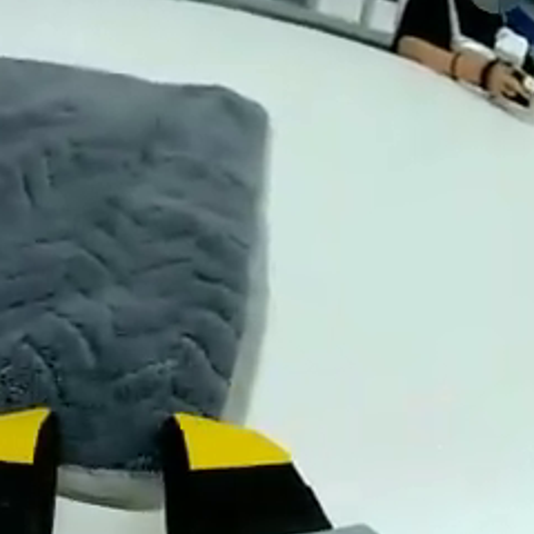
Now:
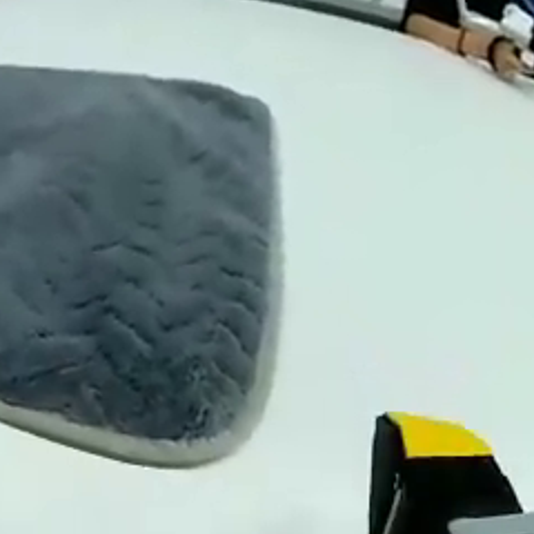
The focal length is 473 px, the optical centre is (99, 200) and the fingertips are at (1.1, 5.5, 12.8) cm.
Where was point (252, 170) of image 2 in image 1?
[240, 170]
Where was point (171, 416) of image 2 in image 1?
[114, 442]
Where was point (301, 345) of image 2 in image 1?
[285, 366]
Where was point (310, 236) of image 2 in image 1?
[293, 248]
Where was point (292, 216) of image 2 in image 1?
[281, 222]
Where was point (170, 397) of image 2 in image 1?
[114, 420]
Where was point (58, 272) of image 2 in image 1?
out of view
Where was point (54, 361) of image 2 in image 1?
out of view
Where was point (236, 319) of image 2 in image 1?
[208, 332]
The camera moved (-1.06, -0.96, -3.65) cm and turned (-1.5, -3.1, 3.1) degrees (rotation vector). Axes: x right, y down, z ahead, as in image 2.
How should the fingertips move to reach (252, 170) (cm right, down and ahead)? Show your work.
Match in image 1: (240, 170)
Lens distortion: small
Without the rotation = (240, 170) rotated by (1.5, 3.1, -3.1) degrees = (266, 148)
Disparity in y = 148 − 170 = -22 px
Pixels from centre = 148 − 200 = -52 px
Depth = (focal length × move down − pixels from centre × move ahead) / disparity = (473 × (-0.96) − (-52) × (-3.65)) / (-22) = (-454.08 − 189.8) / (-22) = -643.88 / (-22) = 29.3 cm
Right of the camera ≈ 9.9 cm
Down from the camera ≈ -2.0 cm
From the fingertips = (right, down, depth) − fingertips = (9.9, -2.0, 29.3) − (1.1, 5.5, 12.8) = (8.8, -7.5, 16.5) cm
Between the fingers? no
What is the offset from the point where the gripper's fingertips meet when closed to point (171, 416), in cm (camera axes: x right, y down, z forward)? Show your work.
Match in image 1: (114, 442)
Lens distortion: too large to triangulate
Depth ≈ 15.4 cm
Right of the camera ≈ 2.6 cm
Down from the camera ≈ 7.7 cm
From the fingertips = (right, down, depth) − fingertips = (2.6, 7.7, 15.4) − (1.1, 5.5, 12.8) = (1.5, 2.2, 2.6) cm
Between the fingers? no
